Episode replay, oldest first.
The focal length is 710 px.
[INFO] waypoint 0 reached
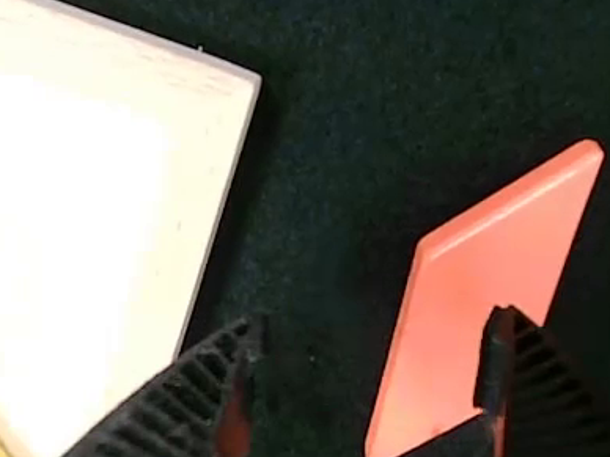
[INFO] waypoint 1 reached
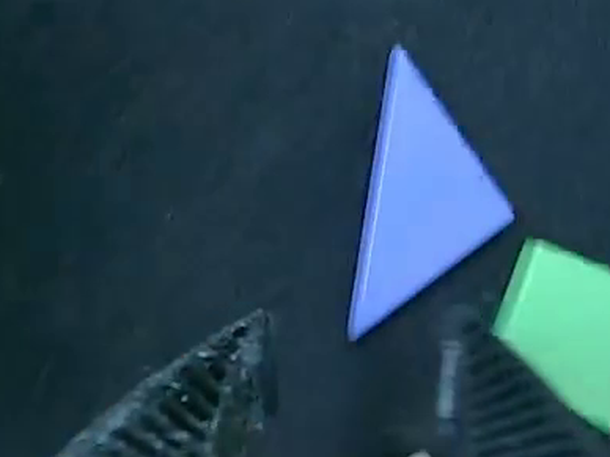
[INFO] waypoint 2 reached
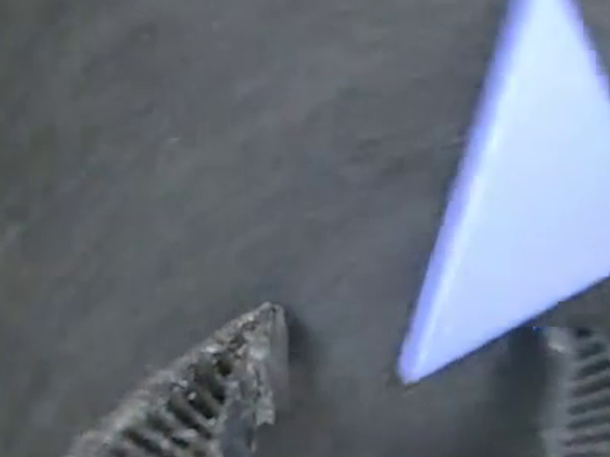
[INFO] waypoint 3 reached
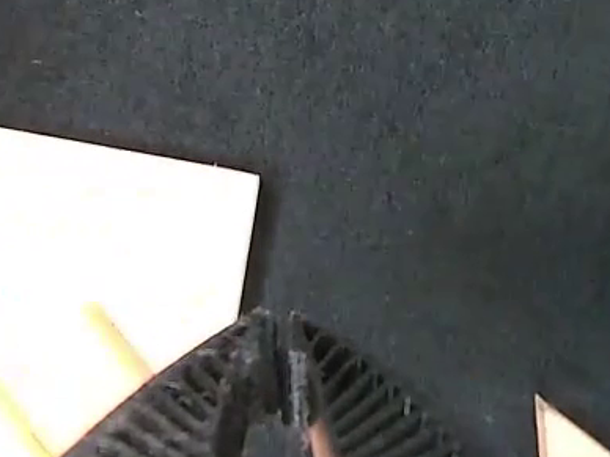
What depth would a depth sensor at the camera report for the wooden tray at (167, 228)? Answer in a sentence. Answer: Seen from the camera, the wooden tray at (167, 228) lies at a depth of 18 centimetres.
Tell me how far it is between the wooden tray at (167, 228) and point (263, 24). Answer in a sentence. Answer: In the real scene, the wooden tray at (167, 228) and point (263, 24) are separated by 6 centimetres, point to point.
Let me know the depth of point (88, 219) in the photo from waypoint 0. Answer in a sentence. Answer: The estimated depth of point (88, 219) in the photo from waypoint 0 from the camera is 13 centimetres.
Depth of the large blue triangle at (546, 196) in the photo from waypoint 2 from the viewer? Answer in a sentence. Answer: The distance from the camera to the large blue triangle at (546, 196) in the photo from waypoint 2 comes out to 12 centimetres.
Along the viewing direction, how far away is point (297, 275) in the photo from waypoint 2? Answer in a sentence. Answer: The distance from the camera to point (297, 275) in the photo from waypoint 2 comes out to 12 centimetres.
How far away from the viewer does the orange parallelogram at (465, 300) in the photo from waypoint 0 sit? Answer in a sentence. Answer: The distance between the lens and the orange parallelogram at (465, 300) in the photo from waypoint 0 is 13 centimetres.
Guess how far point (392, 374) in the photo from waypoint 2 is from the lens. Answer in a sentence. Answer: Along the camera's viewing axis, point (392, 374) in the photo from waypoint 2 is 12 centimetres out.
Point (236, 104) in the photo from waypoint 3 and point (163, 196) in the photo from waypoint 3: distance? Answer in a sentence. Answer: Point (236, 104) in the photo from waypoint 3 and point (163, 196) in the photo from waypoint 3 are 3 centimetres apart.
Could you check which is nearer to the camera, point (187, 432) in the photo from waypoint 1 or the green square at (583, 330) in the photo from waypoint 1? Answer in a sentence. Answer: Comparing how far point (187, 432) in the photo from waypoint 1 and the green square at (583, 330) in the photo from waypoint 1 are from the camera, the nearer is point (187, 432) in the photo from waypoint 1.
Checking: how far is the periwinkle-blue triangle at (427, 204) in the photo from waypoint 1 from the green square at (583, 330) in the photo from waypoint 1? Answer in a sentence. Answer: Taking depth into account, the periwinkle-blue triangle at (427, 204) in the photo from waypoint 1 and the green square at (583, 330) in the photo from waypoint 1 are 5 centimetres apart.
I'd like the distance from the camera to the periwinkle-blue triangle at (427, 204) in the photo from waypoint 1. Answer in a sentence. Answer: The camera sees the periwinkle-blue triangle at (427, 204) in the photo from waypoint 1 at a depth of 18 centimetres.
